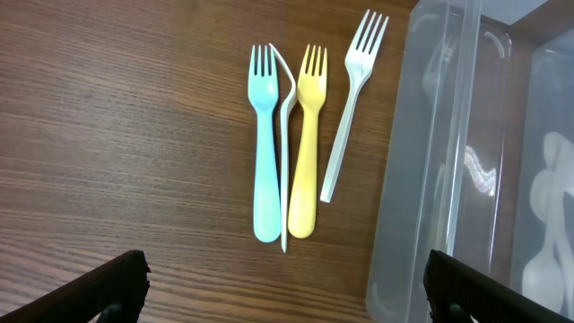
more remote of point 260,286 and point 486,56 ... Point 486,56
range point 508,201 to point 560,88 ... 13.6cm
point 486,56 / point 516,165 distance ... 11.0cm
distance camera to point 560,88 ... 29.6cm
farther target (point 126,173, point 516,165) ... Point 516,165
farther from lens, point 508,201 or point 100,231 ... Point 508,201
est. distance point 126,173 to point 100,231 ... 4.6cm
